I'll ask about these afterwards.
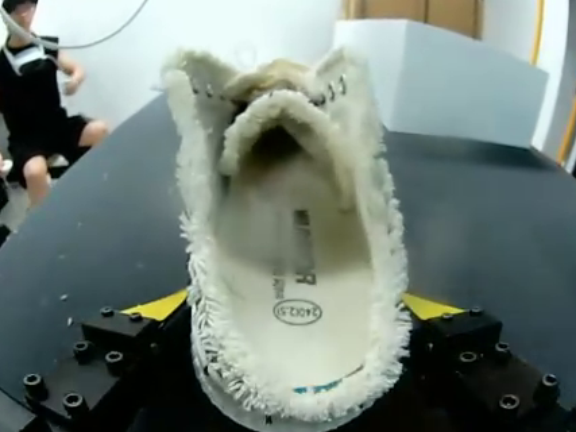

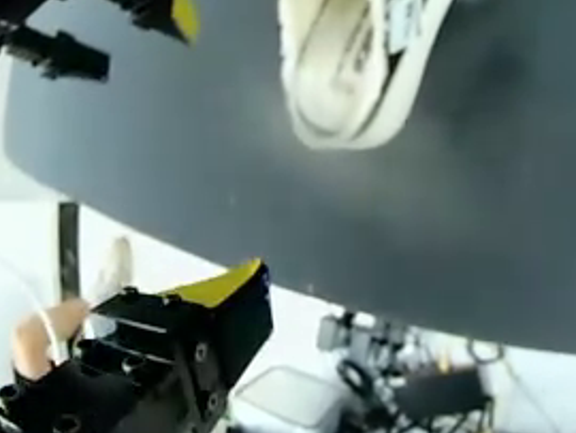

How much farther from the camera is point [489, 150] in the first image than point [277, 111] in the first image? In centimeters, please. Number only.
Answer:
20.1
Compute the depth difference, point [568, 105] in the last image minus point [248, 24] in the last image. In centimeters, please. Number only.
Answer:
-12.0
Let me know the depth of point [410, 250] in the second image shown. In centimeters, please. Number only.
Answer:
32.1
